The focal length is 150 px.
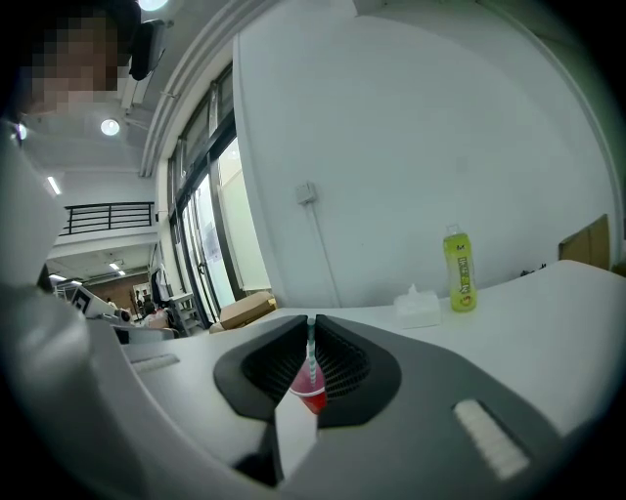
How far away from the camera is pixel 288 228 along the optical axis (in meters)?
0.752

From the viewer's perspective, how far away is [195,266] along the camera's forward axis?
2.225 metres

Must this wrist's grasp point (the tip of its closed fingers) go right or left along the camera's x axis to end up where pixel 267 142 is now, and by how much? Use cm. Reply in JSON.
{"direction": "left", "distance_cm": 25.9}

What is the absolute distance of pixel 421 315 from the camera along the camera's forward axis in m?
0.273

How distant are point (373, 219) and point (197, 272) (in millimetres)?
2892

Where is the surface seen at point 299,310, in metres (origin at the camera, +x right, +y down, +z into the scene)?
(-0.060, 0.301, 0.661)

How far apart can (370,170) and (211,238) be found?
2060 millimetres

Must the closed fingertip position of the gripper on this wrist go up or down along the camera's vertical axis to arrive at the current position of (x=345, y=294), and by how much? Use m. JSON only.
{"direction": "down", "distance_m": 0.167}

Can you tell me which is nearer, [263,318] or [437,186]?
[437,186]

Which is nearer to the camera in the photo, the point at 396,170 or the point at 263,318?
the point at 396,170

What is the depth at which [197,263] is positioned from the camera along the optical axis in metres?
2.066

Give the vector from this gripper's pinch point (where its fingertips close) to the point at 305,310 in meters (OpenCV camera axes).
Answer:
(-0.024, 0.239, 0.535)

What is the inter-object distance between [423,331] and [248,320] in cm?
72.5

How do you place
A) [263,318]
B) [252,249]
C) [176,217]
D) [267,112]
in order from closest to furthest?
[263,318] < [267,112] < [252,249] < [176,217]

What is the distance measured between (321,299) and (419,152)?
760mm

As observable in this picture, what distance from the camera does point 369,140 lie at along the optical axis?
0.500 meters

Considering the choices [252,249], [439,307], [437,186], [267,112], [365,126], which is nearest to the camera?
[439,307]

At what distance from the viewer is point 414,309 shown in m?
0.288

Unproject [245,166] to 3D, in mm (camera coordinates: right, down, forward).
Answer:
(-427, -514, 835)

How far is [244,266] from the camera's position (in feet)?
5.046

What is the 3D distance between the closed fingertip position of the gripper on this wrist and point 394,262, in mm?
531

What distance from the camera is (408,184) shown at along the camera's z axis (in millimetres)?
462

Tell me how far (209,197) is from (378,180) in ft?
6.879

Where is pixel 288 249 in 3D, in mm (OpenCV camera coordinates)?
(-129, 17, 768)

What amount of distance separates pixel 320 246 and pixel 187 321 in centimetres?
350.6

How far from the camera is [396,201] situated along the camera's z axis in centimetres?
49.4

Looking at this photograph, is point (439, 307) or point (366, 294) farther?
point (366, 294)
